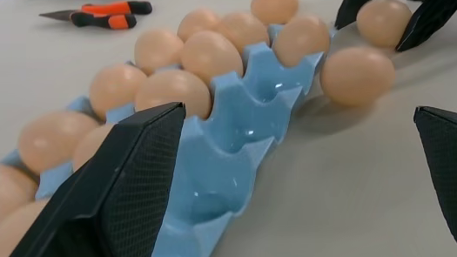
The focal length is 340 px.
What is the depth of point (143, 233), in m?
0.071
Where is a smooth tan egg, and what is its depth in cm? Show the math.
Position in the image: (357, 75)
Edges: (320, 76), (394, 76)
Span in the image = 394 - 320 = 74 px
Real span ≈ 5.1 cm
Depth = focal length * real span / span in the image = 340 * 5.1 / 74 = 23.4 cm
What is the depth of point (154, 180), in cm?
7.7
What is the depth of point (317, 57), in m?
0.257
